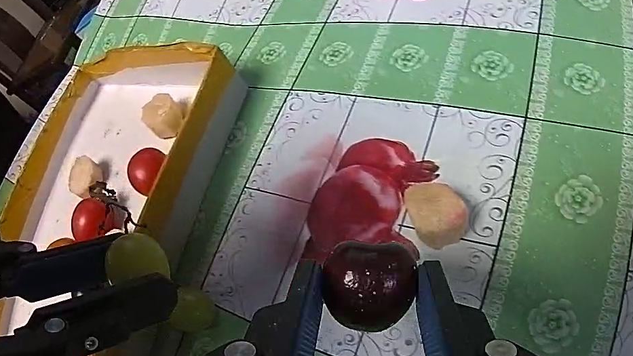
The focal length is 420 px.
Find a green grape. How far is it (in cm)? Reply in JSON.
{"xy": [134, 256], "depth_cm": 13.2}
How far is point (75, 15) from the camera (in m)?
1.183
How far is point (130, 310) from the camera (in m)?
0.115
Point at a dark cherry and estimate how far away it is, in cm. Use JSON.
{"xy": [372, 281], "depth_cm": 11.2}
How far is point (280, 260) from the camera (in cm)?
20.3
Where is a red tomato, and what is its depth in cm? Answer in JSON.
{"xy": [145, 165], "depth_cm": 23.1}
